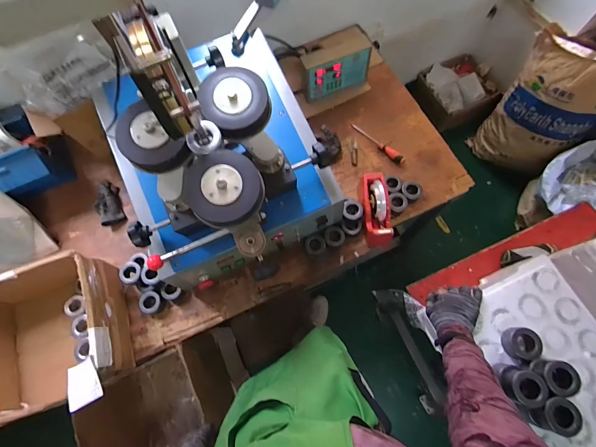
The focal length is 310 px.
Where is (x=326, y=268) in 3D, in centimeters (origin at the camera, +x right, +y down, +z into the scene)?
(8.4, 13.3, 90.0)

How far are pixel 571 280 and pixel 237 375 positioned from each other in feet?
4.062

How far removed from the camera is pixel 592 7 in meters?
1.102

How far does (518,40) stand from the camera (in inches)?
54.92

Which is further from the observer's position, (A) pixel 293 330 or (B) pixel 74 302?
(A) pixel 293 330

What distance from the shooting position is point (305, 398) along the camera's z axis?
59.5 centimetres

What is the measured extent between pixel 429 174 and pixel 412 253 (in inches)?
24.13

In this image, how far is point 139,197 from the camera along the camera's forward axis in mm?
747

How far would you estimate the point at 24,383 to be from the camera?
0.829m

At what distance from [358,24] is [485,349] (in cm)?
115.8

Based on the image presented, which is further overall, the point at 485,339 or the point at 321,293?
the point at 321,293

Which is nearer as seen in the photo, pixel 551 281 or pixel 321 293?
pixel 551 281

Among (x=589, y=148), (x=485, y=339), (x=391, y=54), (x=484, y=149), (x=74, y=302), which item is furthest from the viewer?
(x=391, y=54)

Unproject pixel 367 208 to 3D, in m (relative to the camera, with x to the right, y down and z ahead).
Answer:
(0.201, -0.044, 0.879)

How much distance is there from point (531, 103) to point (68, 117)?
1.686m

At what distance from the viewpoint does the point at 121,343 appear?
2.566 feet

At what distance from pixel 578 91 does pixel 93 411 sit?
189.1 centimetres

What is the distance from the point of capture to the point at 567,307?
2.148ft

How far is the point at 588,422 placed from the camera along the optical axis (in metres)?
0.589

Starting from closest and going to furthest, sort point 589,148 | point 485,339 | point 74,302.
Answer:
point 485,339, point 74,302, point 589,148

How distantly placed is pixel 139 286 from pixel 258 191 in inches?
21.29

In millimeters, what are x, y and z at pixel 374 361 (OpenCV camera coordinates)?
(342, 615, 1359)

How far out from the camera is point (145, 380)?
104.7cm
